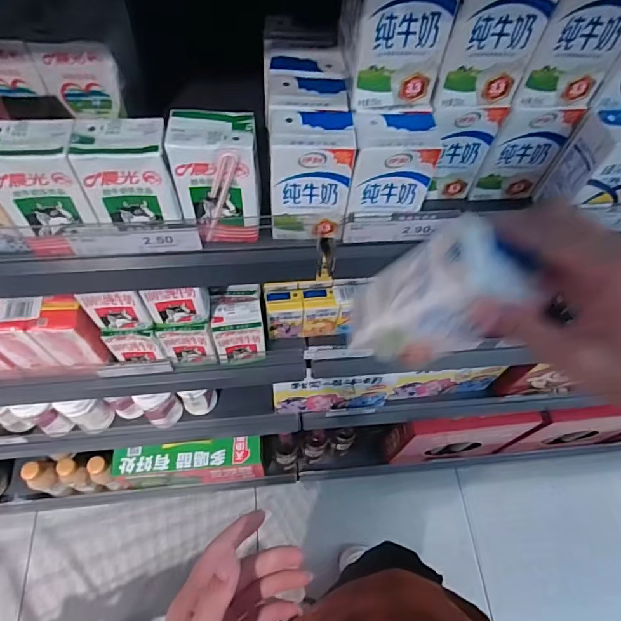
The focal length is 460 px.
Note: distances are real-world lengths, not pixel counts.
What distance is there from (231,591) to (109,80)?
431 mm

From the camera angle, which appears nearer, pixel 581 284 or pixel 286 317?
pixel 581 284

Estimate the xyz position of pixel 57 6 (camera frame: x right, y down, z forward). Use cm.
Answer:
(-22.5, -27.0, 40.7)

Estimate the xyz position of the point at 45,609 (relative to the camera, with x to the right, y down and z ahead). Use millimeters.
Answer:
(-663, 748, 1145)

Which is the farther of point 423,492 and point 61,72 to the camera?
point 423,492

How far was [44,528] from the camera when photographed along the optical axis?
1.192m

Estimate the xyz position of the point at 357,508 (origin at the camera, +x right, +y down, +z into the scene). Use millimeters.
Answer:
(138, 587, 1352)

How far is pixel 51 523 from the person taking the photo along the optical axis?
3.935 ft

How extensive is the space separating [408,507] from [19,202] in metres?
1.314

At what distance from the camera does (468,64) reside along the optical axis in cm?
34.2

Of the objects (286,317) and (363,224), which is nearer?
(363,224)

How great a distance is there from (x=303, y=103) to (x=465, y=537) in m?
1.339

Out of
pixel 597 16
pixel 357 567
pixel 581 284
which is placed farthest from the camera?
pixel 357 567

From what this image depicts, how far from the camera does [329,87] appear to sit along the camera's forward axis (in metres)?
0.377

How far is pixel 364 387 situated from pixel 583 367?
598mm

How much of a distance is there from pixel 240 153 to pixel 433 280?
0.576 ft

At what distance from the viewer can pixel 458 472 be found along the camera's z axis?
134.5cm

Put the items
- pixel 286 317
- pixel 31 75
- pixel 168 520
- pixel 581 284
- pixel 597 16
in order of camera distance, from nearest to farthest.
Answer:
1. pixel 581 284
2. pixel 597 16
3. pixel 31 75
4. pixel 286 317
5. pixel 168 520

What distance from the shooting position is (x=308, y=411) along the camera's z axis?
923mm

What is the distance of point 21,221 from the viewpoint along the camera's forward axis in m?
0.369

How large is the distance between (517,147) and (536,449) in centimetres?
105.8

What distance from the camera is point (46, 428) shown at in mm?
852

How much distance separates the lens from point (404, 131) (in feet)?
1.161
